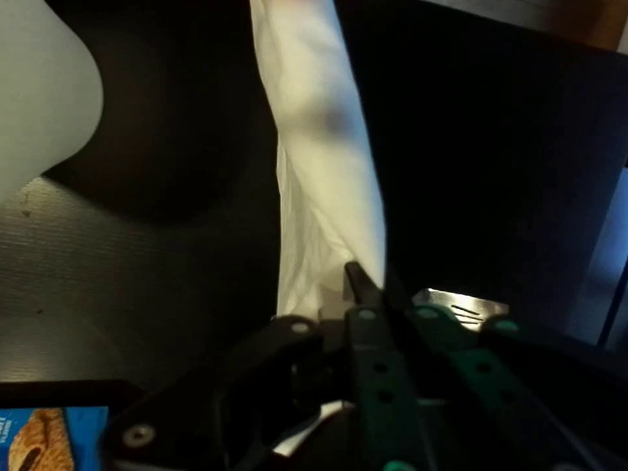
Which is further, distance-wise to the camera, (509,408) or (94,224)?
(94,224)

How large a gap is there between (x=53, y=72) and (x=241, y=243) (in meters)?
0.294

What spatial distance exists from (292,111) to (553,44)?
1.739 ft

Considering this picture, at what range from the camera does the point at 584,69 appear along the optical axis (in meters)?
0.590

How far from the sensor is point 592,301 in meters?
1.047

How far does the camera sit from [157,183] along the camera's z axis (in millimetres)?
527

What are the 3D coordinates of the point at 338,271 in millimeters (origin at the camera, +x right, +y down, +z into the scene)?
(9, 13, 174)

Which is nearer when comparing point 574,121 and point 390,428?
point 390,428

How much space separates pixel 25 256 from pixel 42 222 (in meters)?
0.045

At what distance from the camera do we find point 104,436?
8.4cm

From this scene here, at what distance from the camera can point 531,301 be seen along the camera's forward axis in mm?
645

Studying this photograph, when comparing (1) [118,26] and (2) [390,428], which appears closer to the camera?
(2) [390,428]

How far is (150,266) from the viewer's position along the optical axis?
545 mm

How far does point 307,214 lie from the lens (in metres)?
0.176

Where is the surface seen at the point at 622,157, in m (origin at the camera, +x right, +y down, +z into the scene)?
(0.382, -0.096, 0.624)

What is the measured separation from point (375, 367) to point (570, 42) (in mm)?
614

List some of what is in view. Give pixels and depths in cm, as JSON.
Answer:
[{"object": "jug", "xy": [40, 85], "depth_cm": 27.8}, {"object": "blue package", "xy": [14, 439], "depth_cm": 51.0}]

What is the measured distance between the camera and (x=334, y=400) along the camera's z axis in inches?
5.00
